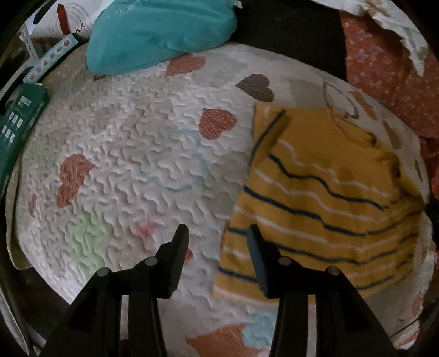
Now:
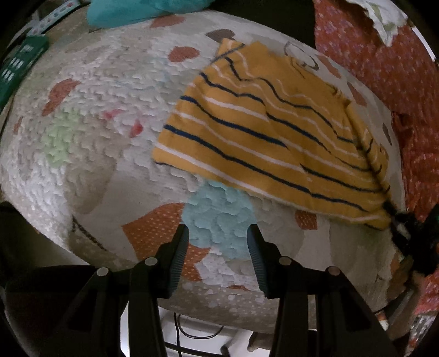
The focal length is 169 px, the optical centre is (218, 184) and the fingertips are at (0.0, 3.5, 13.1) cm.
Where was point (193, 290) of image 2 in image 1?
out of view
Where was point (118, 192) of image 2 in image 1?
[179, 317]
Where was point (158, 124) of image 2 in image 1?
[209, 249]
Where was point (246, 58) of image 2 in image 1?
[292, 144]
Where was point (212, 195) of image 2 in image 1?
[270, 314]
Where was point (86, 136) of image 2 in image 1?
[123, 256]
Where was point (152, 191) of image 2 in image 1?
[214, 317]
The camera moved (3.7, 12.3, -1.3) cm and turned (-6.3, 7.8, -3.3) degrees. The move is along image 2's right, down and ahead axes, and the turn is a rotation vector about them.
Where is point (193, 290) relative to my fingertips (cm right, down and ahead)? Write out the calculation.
Same point in image 1: out of view, so can't triangulate
Estimated depth ≈ 16.5 cm
Right of the camera ≈ -2.9 cm
Down from the camera ≈ 12.3 cm
From the fingertips = (right, down, depth) − fingertips = (-2.9, 12.3, 16.5) − (0.0, 3.5, 13.1) = (-2.9, 8.8, 3.4) cm
If I closed now, would that point be between the fingertips? no
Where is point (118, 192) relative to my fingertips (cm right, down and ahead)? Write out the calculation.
Same point in image 1: (179, 317)
Lens distortion: too large to triangulate
Estimated depth ≈ 16.3 cm
Right of the camera ≈ -11.1 cm
Down from the camera ≈ 0.9 cm
From the fingertips = (right, down, depth) − fingertips = (-11.1, 0.9, 16.3) − (0.0, 3.5, 13.1) = (-11.1, -2.6, 3.2) cm
If I closed now, would that point be between the fingertips? no
